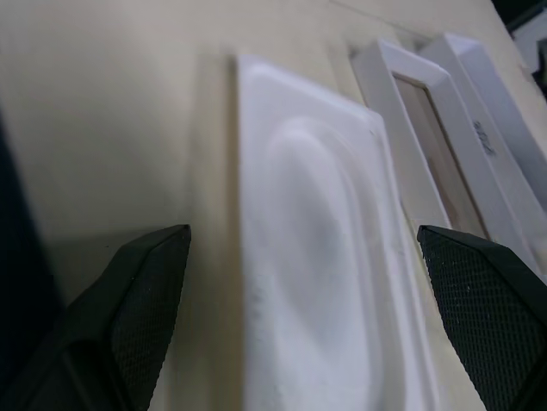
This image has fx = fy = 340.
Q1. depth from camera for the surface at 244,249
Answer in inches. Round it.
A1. 5 inches

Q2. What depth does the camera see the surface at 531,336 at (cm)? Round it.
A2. 6 centimetres

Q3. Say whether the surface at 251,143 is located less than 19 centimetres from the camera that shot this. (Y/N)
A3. Y

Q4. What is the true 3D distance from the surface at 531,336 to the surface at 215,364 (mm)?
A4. 77 millimetres

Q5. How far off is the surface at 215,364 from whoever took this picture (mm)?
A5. 98 millimetres

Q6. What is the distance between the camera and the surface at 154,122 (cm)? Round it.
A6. 12 centimetres

